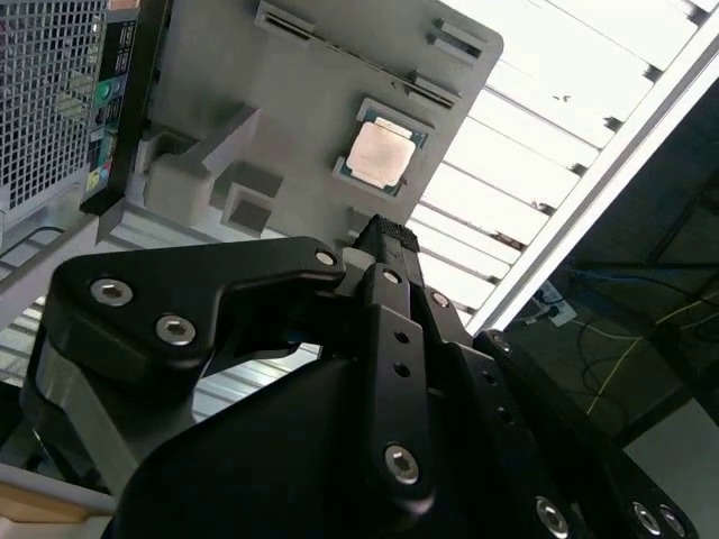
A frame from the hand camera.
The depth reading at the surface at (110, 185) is 35.6 centimetres.
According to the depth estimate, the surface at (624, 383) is 158.6 centimetres from the camera.
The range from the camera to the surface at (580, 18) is 30.0 centimetres.
